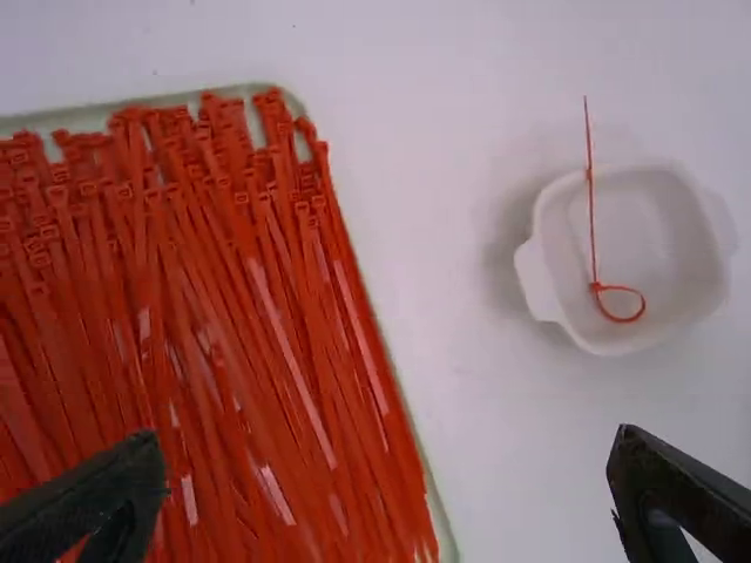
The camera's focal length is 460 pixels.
In the gripper's forward direction, the gap from the tips to the white bowl @ x=665, y=231 measures 33 cm.
Centering the tool tip on the white bowl @ x=665, y=231 calls for a sideways translation of 26 cm to the right.
